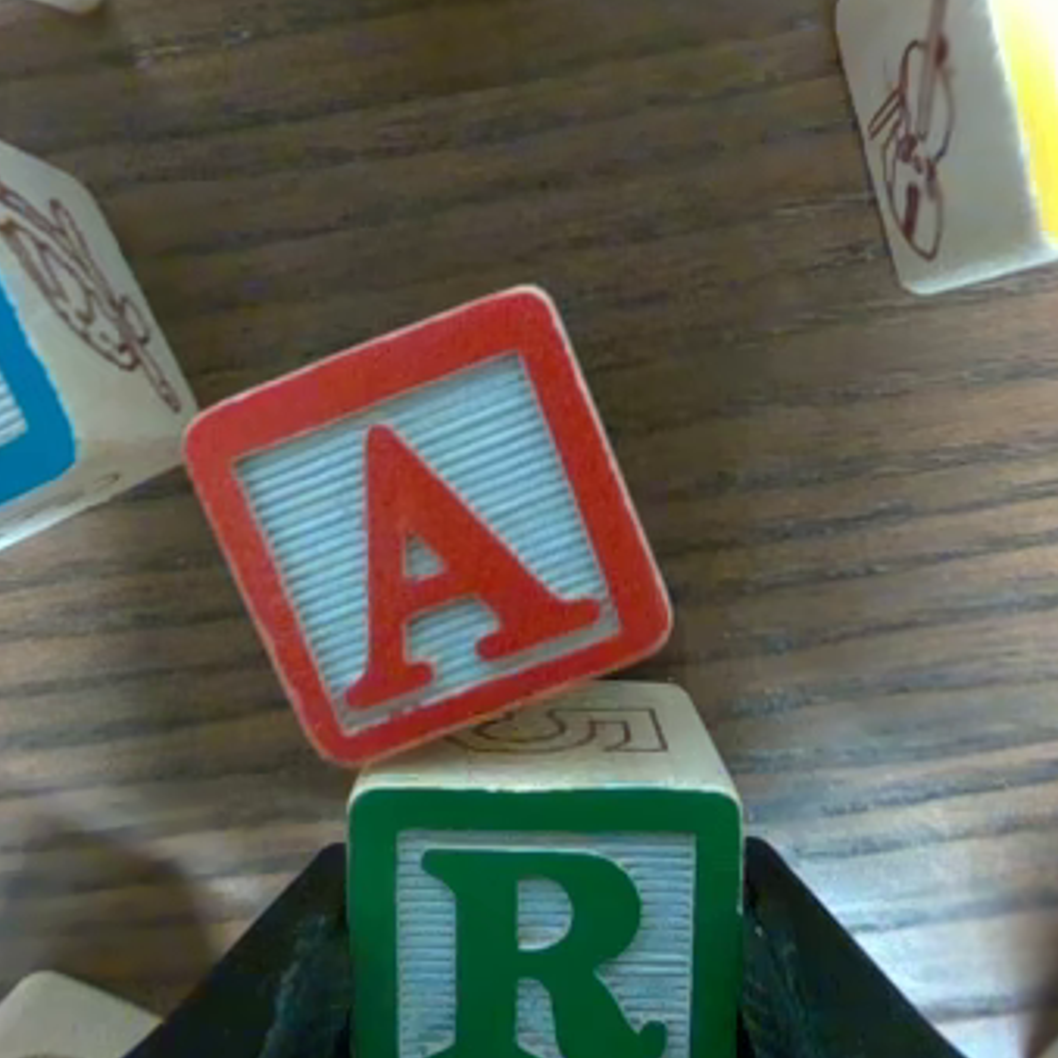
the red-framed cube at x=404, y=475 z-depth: 7cm.
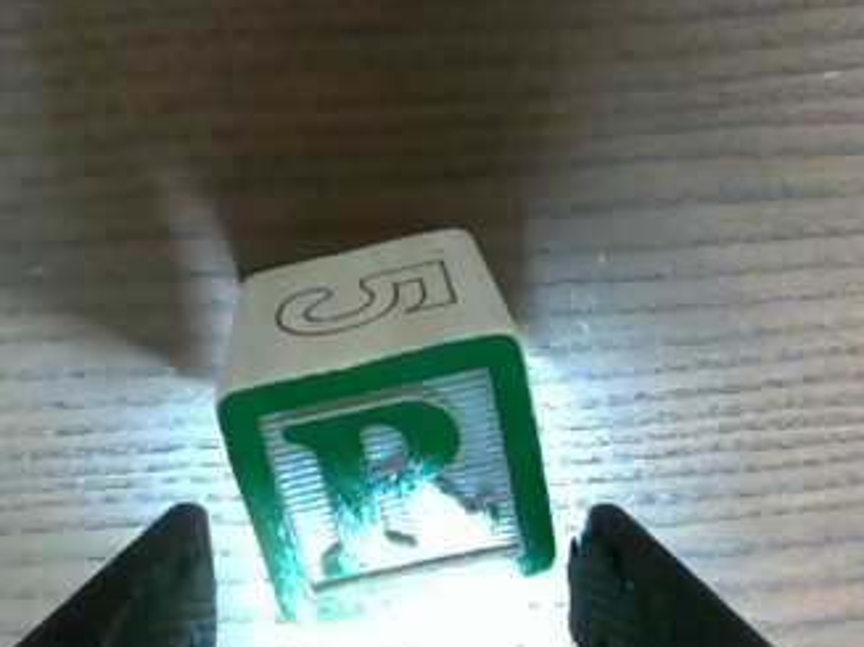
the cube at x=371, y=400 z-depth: 8cm.
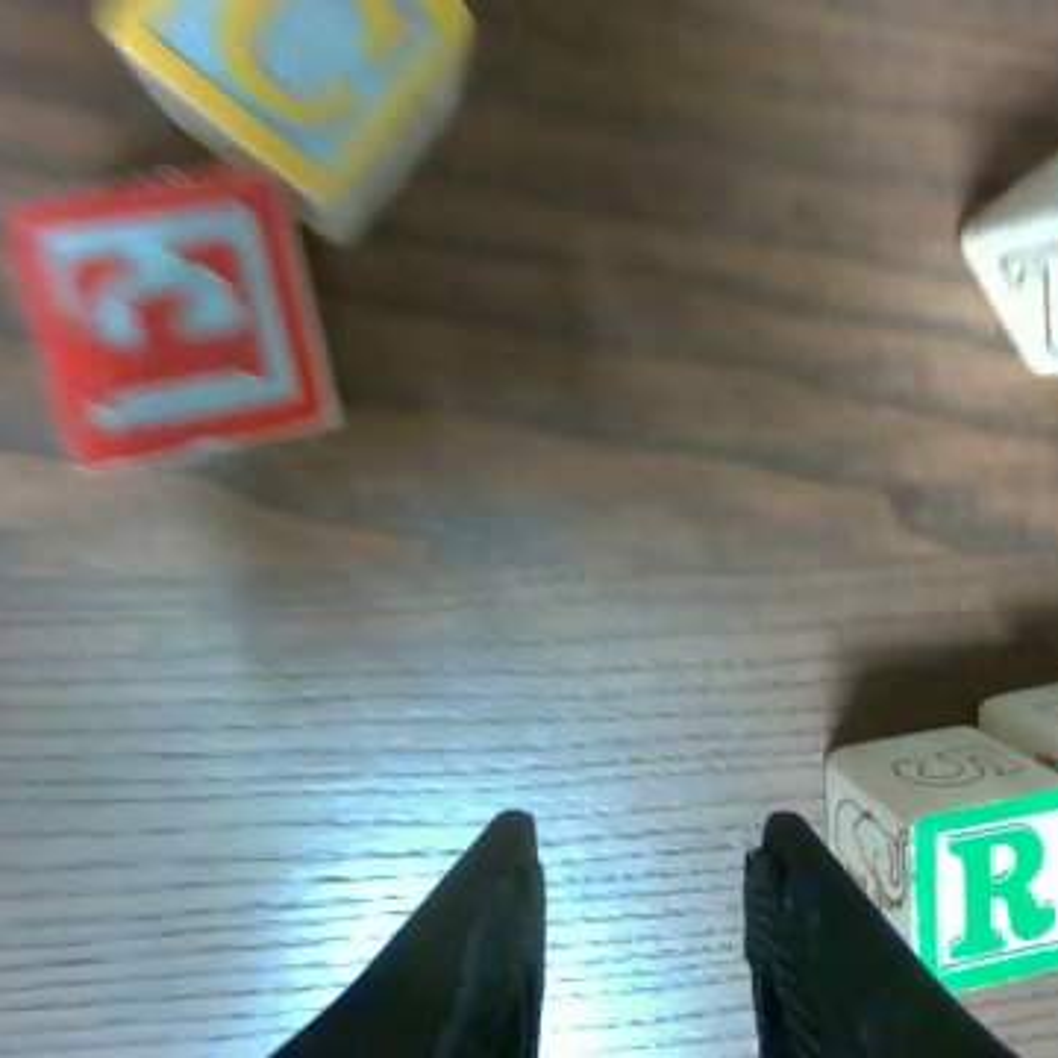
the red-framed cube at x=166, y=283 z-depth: 11cm.
